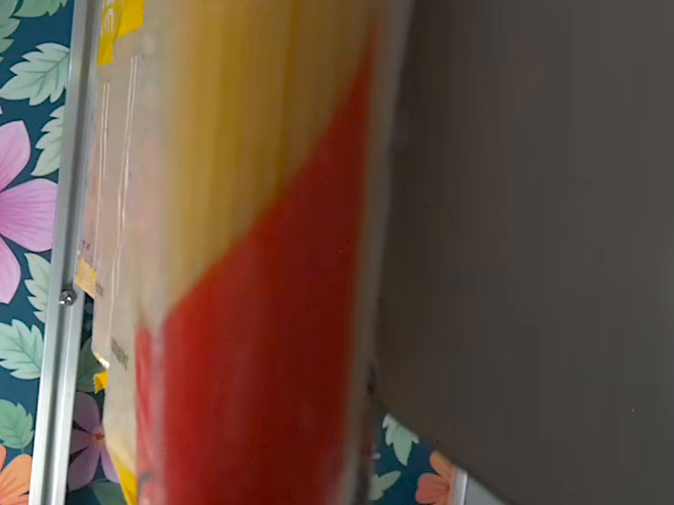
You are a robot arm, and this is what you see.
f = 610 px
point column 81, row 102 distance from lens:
18.2 inches.
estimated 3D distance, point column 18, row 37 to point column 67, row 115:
2.8 inches.
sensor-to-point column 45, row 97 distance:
18.4 inches.
